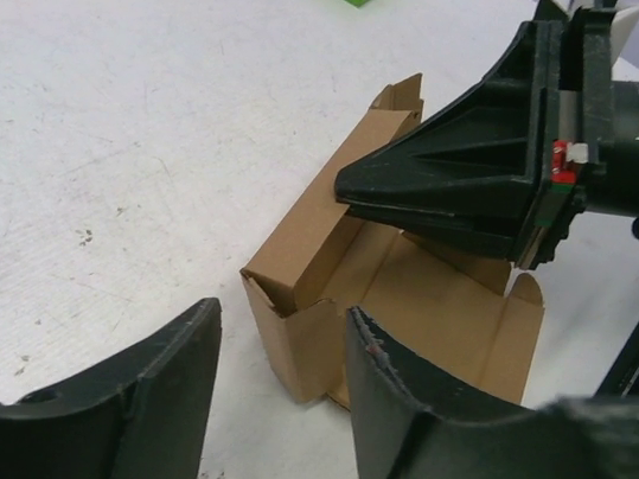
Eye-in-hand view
Question: Tell me the distance from the viewpoint to the spot at pixel [587, 101].
[A] 256 mm [B] 181 mm
Answer: B

Question: Tell me the distance from the viewpoint to the spot at pixel [486, 211].
[A] 105 mm [B] 32 mm [C] 191 mm [D] 58 mm
Answer: C

Question: Tell me the distance from the viewpoint to the spot at pixel [516, 16].
[A] 586 mm [B] 342 mm
Answer: A

